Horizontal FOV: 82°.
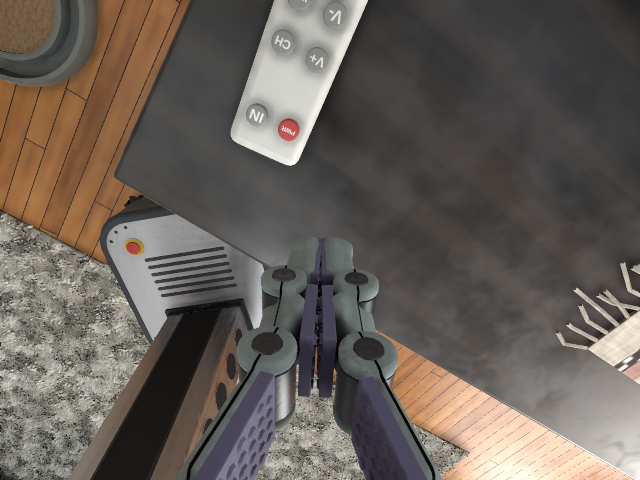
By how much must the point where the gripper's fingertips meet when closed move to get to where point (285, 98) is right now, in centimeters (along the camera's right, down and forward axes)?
(-2.2, -10.6, 9.5)

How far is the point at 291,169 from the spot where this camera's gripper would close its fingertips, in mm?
154

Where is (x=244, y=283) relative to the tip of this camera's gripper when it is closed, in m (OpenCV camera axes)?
(-0.196, 0.097, 0.818)

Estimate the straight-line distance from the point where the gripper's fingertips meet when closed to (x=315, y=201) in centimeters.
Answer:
15.4

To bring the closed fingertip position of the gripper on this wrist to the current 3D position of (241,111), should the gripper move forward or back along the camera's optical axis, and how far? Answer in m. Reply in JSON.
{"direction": "forward", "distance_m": 0.100}

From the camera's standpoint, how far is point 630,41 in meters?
0.233

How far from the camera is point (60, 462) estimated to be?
1.696 metres

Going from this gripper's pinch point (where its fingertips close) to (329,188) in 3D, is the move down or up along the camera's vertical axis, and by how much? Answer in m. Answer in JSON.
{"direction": "up", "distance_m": 0.055}

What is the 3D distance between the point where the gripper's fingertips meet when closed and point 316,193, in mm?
153

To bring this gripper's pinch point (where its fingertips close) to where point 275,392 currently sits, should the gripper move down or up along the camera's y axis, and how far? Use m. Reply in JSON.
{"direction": "down", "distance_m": 0.021}

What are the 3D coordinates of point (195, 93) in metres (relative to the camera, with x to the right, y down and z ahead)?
(-0.085, -0.100, 0.253)

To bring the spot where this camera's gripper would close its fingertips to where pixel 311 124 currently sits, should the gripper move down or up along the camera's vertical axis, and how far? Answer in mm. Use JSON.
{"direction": "up", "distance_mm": 92}

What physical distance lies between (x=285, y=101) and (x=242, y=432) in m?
0.206

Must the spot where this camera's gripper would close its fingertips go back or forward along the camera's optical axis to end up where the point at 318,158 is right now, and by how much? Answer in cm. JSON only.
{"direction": "forward", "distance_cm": 13.2}

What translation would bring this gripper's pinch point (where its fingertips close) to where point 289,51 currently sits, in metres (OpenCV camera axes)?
(-0.018, -0.127, 0.079)

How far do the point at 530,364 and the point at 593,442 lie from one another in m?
0.149

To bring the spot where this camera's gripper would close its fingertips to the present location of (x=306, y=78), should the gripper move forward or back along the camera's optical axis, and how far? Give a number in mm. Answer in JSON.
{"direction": "forward", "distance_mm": 89}

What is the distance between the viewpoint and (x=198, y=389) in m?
0.730

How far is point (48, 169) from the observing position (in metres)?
1.088

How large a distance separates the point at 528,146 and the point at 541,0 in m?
0.089
